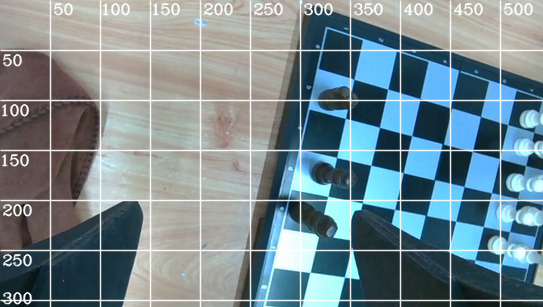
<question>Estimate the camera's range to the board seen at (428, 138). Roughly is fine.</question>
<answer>roughly 33cm</answer>
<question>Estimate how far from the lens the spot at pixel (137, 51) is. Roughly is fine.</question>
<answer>roughly 27cm</answer>
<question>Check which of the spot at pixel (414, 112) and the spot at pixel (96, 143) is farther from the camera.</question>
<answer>the spot at pixel (414, 112)</answer>
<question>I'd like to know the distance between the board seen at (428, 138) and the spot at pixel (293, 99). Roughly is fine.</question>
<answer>roughly 13cm</answer>
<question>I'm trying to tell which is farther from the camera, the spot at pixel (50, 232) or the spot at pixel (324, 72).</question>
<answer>the spot at pixel (324, 72)</answer>
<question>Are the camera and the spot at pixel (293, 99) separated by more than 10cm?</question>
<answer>yes</answer>
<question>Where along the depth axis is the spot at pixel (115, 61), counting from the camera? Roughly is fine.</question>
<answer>roughly 26cm</answer>
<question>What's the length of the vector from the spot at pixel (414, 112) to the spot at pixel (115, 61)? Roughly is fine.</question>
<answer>roughly 24cm</answer>
